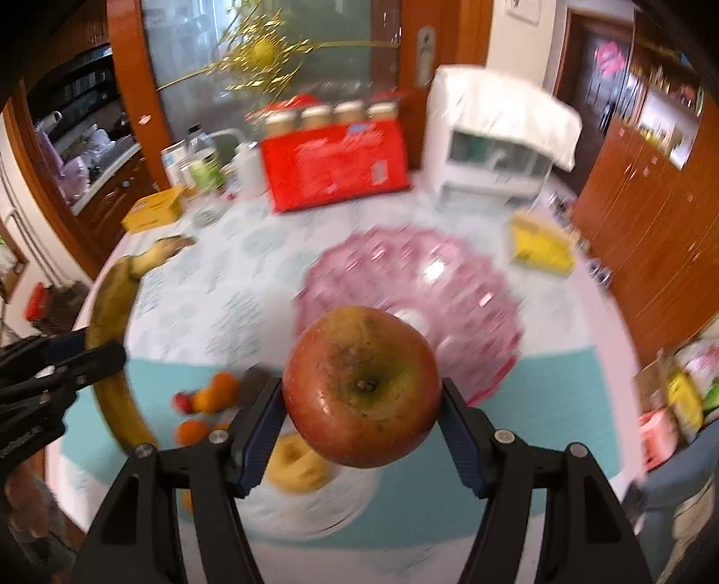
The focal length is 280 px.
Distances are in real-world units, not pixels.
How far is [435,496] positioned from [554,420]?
0.642 feet

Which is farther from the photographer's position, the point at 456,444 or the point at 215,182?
the point at 215,182

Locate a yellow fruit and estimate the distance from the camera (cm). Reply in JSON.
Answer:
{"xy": [294, 463], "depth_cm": 22.6}

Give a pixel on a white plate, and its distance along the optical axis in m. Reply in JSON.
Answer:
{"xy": [314, 508], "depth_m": 0.243}

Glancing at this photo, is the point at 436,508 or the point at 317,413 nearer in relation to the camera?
the point at 317,413

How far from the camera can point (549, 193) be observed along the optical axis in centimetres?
191.7

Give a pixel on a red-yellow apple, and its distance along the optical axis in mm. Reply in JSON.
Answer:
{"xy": [361, 387], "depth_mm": 87}

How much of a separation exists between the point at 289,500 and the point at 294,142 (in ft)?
1.788

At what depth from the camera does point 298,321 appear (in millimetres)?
300

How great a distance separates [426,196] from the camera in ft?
1.808

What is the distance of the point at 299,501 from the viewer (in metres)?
0.247

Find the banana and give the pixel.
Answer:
[112,324]

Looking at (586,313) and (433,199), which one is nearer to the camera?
(586,313)

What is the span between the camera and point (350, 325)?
0.094 metres

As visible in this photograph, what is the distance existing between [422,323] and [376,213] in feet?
0.845

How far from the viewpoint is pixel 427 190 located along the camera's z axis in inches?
22.20

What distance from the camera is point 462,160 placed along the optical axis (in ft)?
1.377

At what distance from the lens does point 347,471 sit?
0.269 metres

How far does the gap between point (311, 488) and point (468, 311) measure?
0.967ft

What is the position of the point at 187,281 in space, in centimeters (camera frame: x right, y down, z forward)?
(-31.2, -5.0, 42.3)

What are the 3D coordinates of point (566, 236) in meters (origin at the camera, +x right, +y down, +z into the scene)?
(0.381, -0.135, 0.389)
